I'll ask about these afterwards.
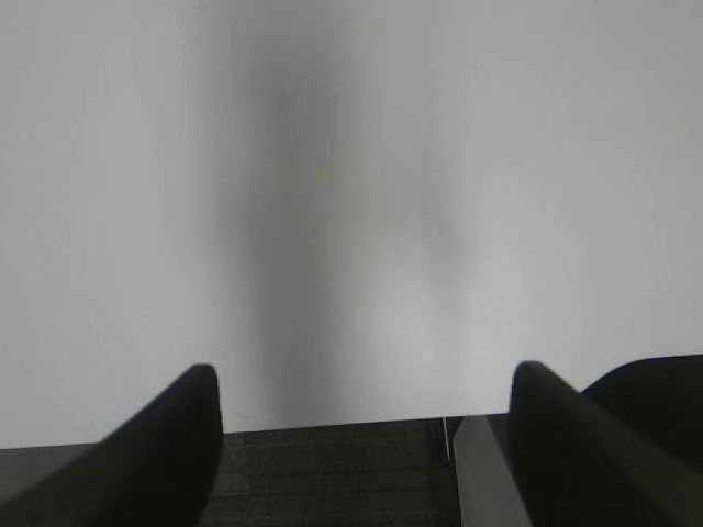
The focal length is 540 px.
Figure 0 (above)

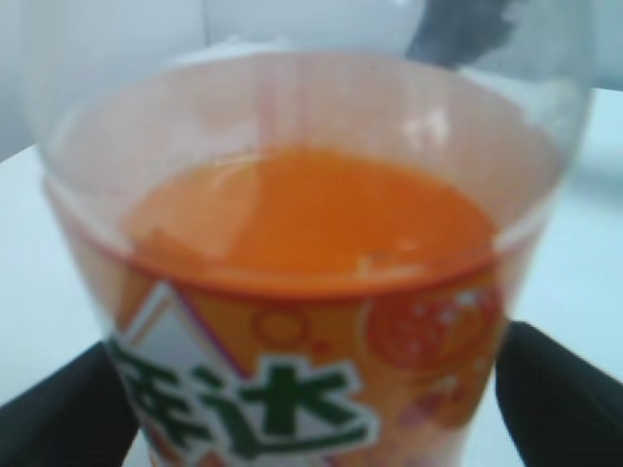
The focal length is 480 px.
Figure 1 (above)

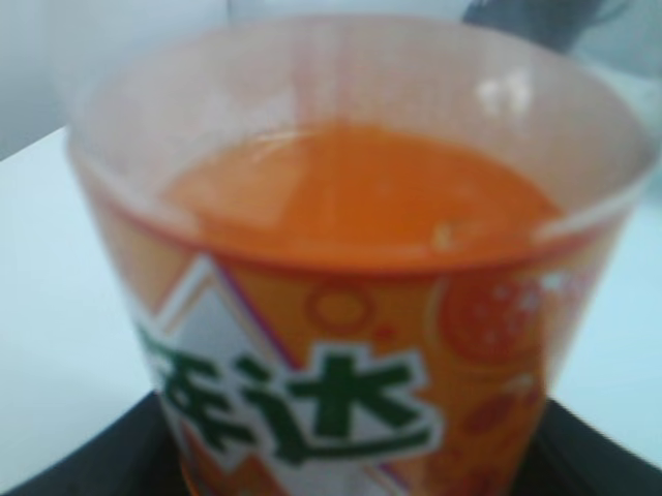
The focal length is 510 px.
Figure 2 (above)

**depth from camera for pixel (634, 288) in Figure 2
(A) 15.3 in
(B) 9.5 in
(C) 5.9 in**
B

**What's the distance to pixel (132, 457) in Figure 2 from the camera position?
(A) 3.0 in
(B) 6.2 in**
A

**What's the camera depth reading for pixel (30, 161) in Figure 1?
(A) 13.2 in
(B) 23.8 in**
A

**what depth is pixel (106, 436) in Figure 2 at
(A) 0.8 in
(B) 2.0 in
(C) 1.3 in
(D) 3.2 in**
D

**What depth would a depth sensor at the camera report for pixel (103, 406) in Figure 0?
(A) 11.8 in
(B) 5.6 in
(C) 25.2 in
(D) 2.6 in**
A

